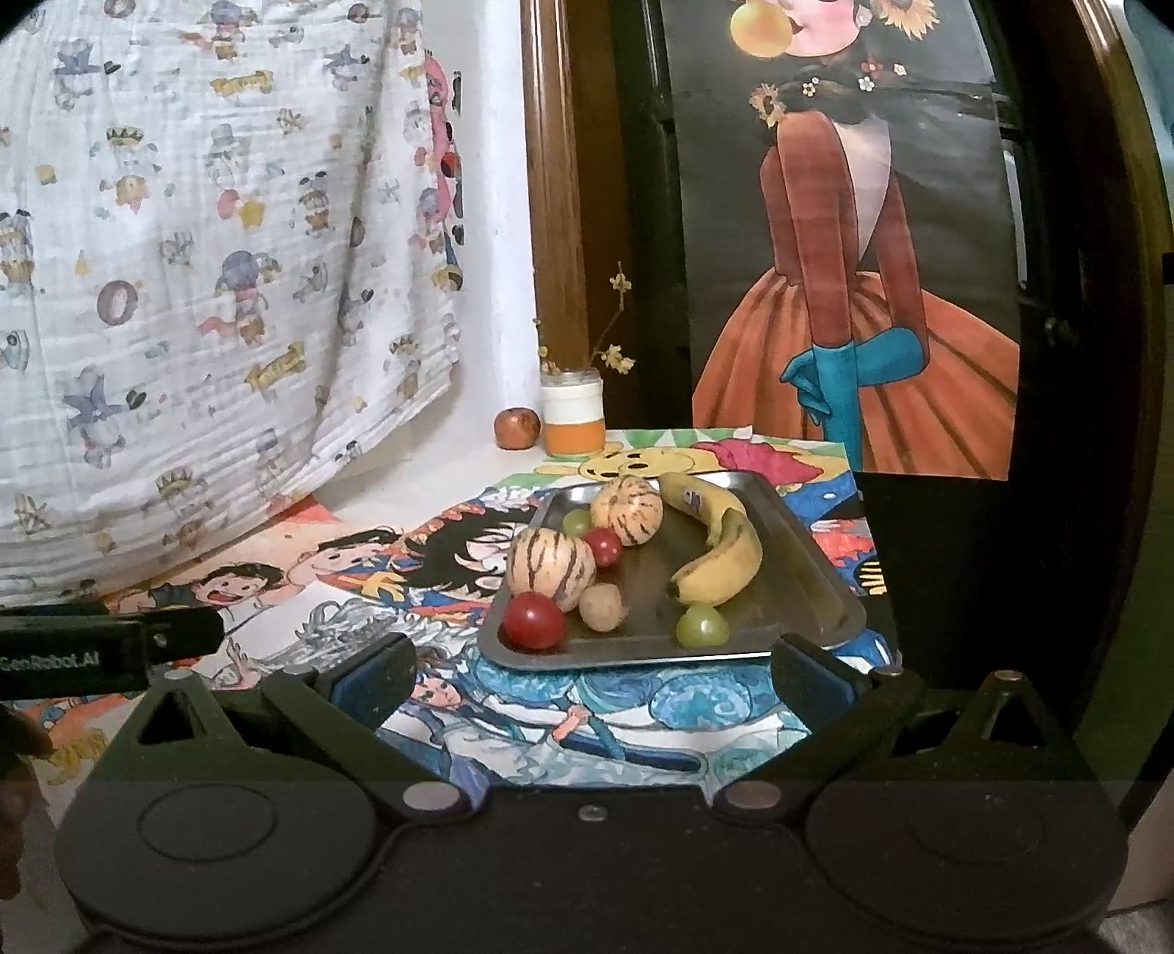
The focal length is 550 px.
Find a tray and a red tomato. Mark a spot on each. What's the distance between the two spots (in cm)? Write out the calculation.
Tray: at (822, 588), depth ~ 29.8 cm
Red tomato: at (534, 621), depth ~ 27.7 cm
Difference in the image plane ~ 16.4 cm
Depth difference = 29.8 - 27.7 = 2.1 cm
Straight-line distance = sqrt(difference in the image plane**2 + depth difference**2) = sqrt(16.4**2 + 2.1**2) = 16.5 cm
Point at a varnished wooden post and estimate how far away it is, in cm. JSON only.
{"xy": [558, 184], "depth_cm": 69.8}
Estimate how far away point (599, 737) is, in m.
0.218
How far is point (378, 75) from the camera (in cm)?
45.7
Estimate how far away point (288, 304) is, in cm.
42.3
